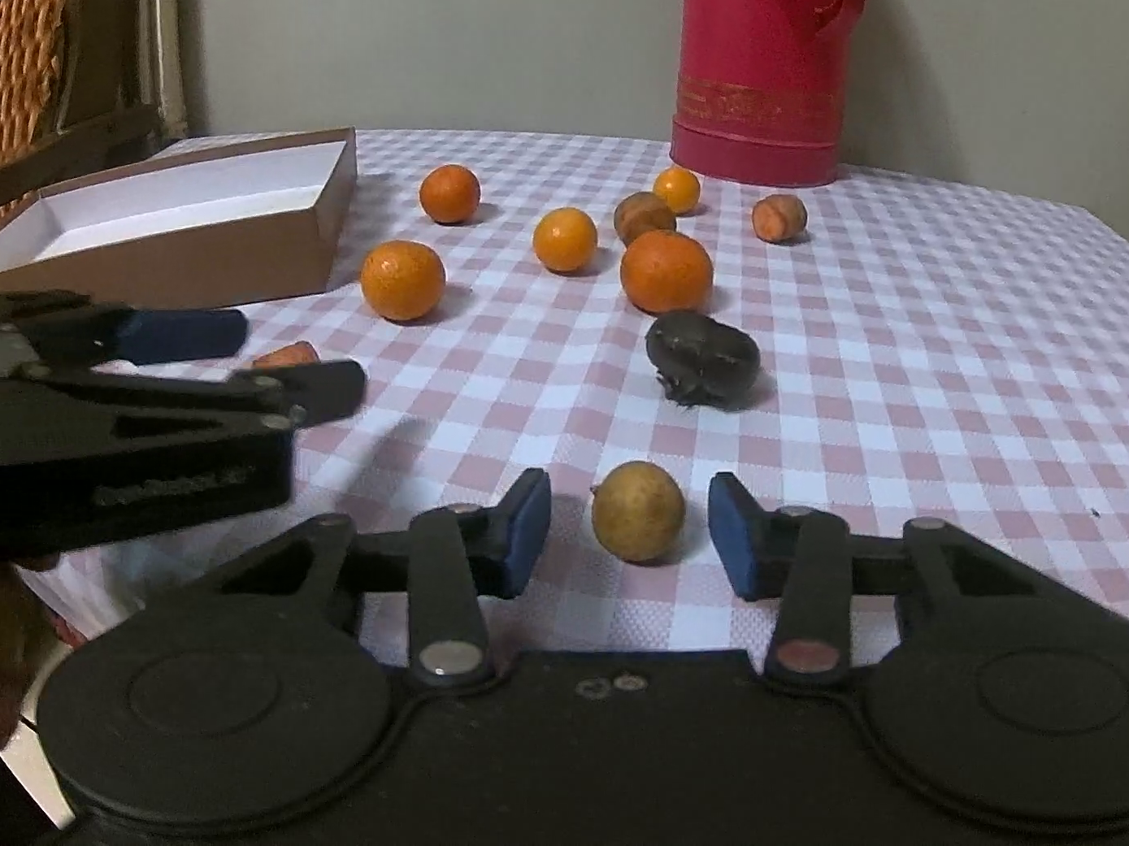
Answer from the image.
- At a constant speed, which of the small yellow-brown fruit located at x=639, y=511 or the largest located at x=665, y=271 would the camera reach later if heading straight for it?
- The largest
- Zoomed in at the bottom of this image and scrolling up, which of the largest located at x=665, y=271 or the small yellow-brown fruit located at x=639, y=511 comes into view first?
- The small yellow-brown fruit
